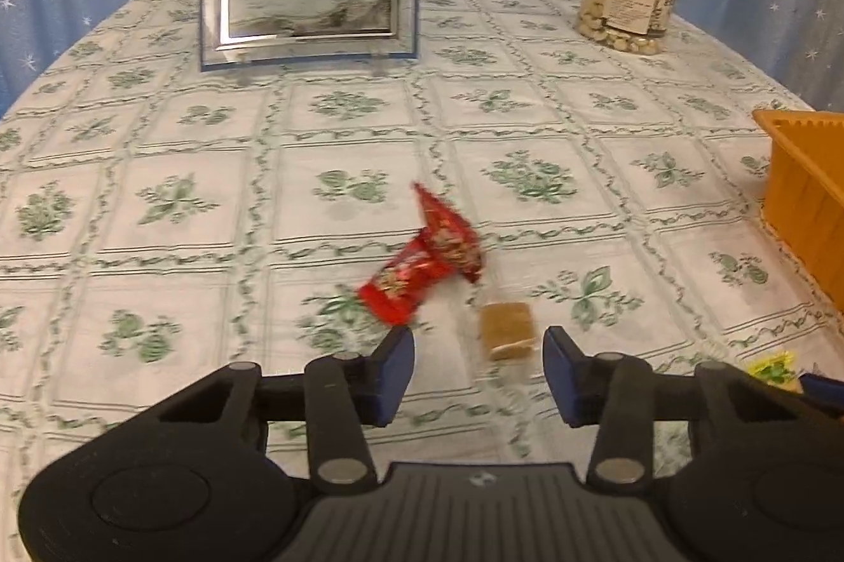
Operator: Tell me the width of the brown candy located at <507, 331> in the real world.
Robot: Approx. 0.022 meters.
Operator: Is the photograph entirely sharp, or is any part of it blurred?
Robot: Some of it is blurred, including the wrapped items near the centre.
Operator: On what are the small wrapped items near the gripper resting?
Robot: They are resting on a patterned tablecloth.
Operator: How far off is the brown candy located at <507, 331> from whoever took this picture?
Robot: Approx. 0.180 meters.
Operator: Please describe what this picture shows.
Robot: A dark two-fingered gripper reaches over a table covered with a white and green floral cloth, on which lie small red and brown wrapped items, with an orange container at the right and a framed item and a jar in the background.
